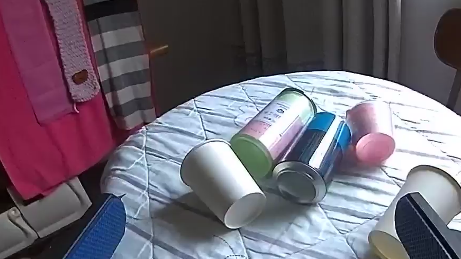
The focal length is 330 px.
check: width of the blue can < 1.6 inches?

no

Across, is the white paper cup located at <213, 172> bigger than 4.3 inches?

no

At what distance from the camera does the white paper cup located at <213, 172> appear (inches)? Leave out the unit.

13.5

i need the depth for the blue can
Report lengths in inches. Leave out the unit.

13.5

i need the depth for the pink cup located at <369, 119>
Report lengths in inches. Leave out the unit.

16.1

